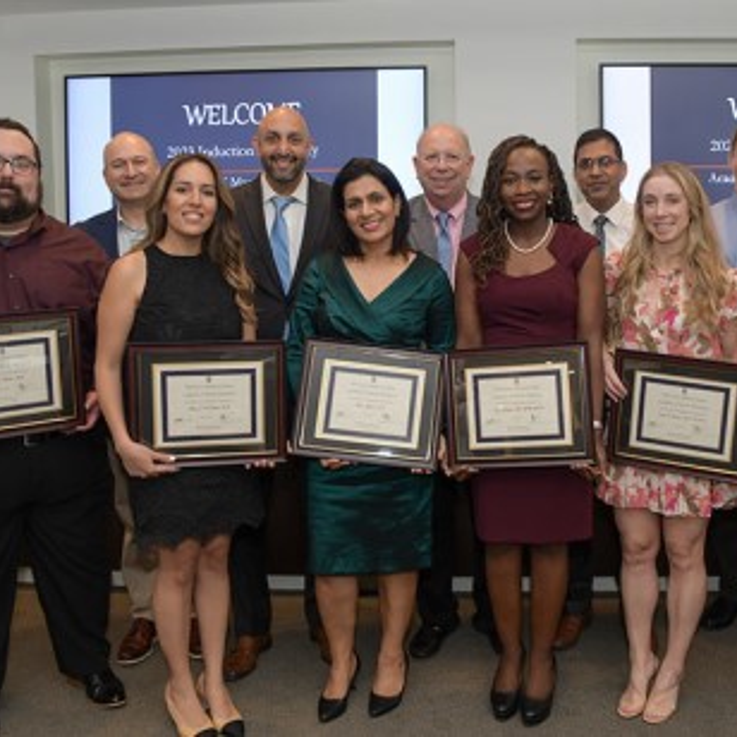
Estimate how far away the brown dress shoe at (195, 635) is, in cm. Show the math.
Edges: (192, 617), (196, 660)
Physical size across the line of sight: about 14.7 cm
Apparent size = sqrt((196 - 192)^2 + (660 - 617)^2) = 43 px
Focal length: about 1010 px
Depth = focal length * physical size / apparent size = 1010 * 14.7 / 43 = 345.3 cm
